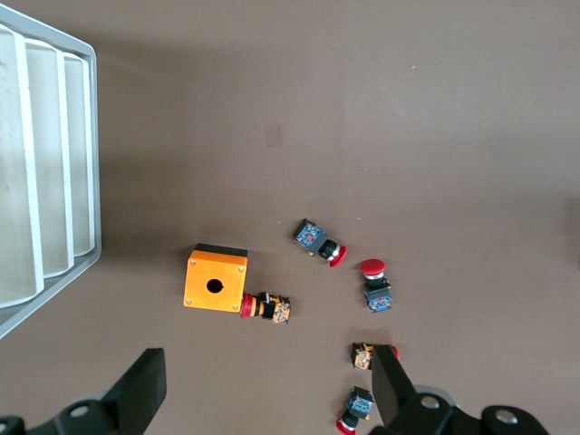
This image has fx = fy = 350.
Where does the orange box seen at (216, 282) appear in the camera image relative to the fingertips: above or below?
above
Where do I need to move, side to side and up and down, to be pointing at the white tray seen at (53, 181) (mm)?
left: 258 millimetres / up: 87 millimetres
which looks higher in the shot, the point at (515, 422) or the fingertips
the fingertips
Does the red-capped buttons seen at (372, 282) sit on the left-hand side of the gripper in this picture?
no
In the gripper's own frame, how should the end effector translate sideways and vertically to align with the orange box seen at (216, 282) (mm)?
left: 96 millimetres / down: 50 millimetres
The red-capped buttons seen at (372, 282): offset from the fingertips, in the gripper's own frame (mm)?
right: 131 millimetres / down: 64 millimetres / forward: 371 millimetres
